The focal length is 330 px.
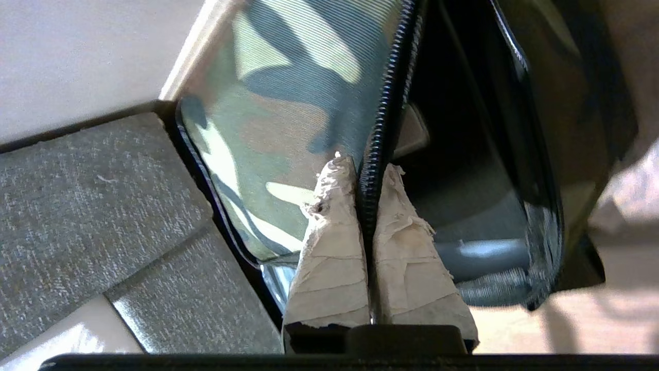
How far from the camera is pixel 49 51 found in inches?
13.36

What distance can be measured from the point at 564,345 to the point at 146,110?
734mm

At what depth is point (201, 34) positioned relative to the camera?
45.7 centimetres

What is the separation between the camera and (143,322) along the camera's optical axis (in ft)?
1.858

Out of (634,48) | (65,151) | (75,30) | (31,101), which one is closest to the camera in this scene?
(634,48)

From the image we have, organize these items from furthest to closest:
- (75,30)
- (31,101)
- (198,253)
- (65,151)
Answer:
(198,253) > (65,151) > (31,101) > (75,30)

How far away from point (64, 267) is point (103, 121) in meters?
0.264

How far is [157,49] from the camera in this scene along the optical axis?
447 millimetres

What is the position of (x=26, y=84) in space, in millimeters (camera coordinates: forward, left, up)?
(375, 347, 119)

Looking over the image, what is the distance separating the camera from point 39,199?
1.594 ft

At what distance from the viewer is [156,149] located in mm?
592

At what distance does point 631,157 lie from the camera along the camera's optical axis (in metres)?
0.244

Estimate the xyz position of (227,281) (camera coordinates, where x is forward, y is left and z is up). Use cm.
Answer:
(65.8, 20.7, -18.2)

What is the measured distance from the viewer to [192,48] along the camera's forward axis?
49.0 cm

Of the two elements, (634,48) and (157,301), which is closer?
(634,48)

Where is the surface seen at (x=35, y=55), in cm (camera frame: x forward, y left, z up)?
(33.4, 30.0, 13.5)

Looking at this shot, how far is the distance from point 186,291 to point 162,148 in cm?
26.4

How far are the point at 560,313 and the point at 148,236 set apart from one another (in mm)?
591

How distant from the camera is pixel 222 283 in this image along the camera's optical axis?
0.652 meters

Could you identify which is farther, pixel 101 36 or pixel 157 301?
pixel 157 301

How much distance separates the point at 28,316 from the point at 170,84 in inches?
16.01

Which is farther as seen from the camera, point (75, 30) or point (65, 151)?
point (65, 151)

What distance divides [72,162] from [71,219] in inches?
3.51
